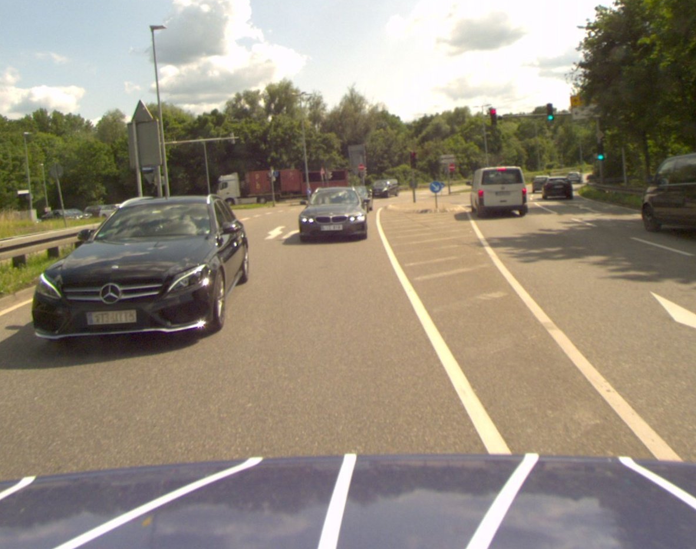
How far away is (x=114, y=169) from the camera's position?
232 feet

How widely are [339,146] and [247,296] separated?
7221cm

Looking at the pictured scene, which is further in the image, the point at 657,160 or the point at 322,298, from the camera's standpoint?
the point at 657,160

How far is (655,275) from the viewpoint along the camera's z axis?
8.59 metres

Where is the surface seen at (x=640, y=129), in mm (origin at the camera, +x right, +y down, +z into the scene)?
(19220, -9528, 33964)

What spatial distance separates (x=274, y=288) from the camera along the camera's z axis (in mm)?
8858

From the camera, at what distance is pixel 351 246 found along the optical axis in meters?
14.1

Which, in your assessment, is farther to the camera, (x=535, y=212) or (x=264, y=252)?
(x=535, y=212)

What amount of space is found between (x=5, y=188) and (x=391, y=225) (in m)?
78.7

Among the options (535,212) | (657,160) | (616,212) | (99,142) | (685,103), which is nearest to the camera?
(616,212)

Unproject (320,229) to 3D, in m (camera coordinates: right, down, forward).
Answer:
(-0.69, -1.20, 13.66)

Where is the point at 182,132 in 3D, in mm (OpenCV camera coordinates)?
(-23308, -20084, 73309)

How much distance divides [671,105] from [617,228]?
17.0 meters

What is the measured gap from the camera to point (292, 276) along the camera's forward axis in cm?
984

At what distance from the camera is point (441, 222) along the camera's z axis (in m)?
20.2

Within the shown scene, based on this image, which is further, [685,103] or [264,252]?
[685,103]

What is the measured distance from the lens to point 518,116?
3491 centimetres

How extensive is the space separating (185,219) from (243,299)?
1674 mm

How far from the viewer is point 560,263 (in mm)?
10018

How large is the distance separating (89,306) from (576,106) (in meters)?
34.8

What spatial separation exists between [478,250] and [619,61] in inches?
702

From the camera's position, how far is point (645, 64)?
74.1 feet

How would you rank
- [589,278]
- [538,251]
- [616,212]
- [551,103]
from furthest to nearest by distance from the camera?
[551,103] > [616,212] > [538,251] > [589,278]
